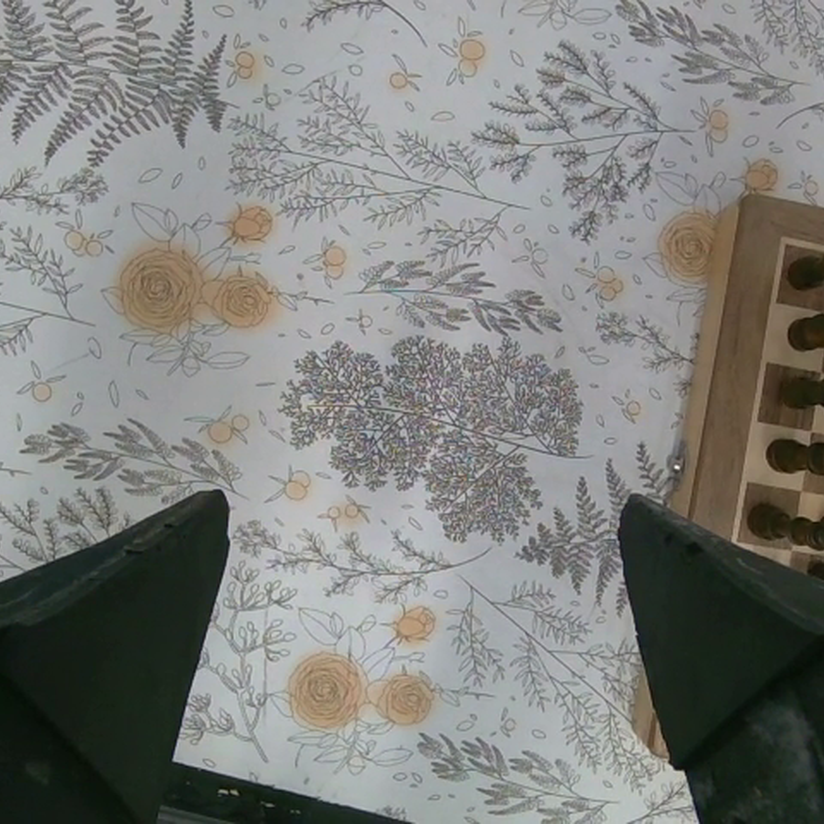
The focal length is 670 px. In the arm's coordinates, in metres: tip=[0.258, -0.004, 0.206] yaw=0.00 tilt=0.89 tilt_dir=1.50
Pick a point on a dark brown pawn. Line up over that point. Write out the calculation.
Dark brown pawn: pixel (809, 273)
Where the gripper would land: (387, 465)
Offset right in the image ≈ 0.204 m
Offset up in the image ≈ 0.098 m
Image right, in the arm's axes = (cos(yaw), sin(yaw)) = (cos(0.00), sin(0.00)) = (1.000, 0.000)
Image up, in the arm's axes = (-sin(yaw), cos(yaw)) = (0.000, 1.000)
Move = offset right × image right + offset up × image up = 0.204 × (1.000, 0.000) + 0.098 × (0.000, 1.000) = (0.204, 0.098) m
Goal = tip + move = (0.258, -0.004) + (0.204, 0.098) = (0.462, 0.094) m
Distance to move = √(0.204² + 0.098²) = 0.226 m
Lined up already (within 0.02 m)? 0.226 ≥ 0.02, so no
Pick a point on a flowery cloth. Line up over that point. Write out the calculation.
Flowery cloth: pixel (347, 265)
Where the gripper would land: (387, 465)
Offset right in the image ≈ -0.023 m
Offset up in the image ≈ 0.102 m
Image right, in the arm's axes = (cos(yaw), sin(yaw)) = (cos(0.00), sin(0.00)) = (1.000, 0.000)
Image up, in the arm's axes = (-sin(yaw), cos(yaw)) = (0.000, 1.000)
Move = offset right × image right + offset up × image up = -0.023 × (1.000, 0.000) + 0.102 × (0.000, 1.000) = (-0.023, 0.102) m
Goal = tip + move = (0.258, -0.004) + (-0.023, 0.102) = (0.235, 0.098) m
Distance to move = √((-0.023)² + 0.102²) = 0.105 m
Lined up already (within 0.02 m)? 0.105 ≥ 0.02, so no
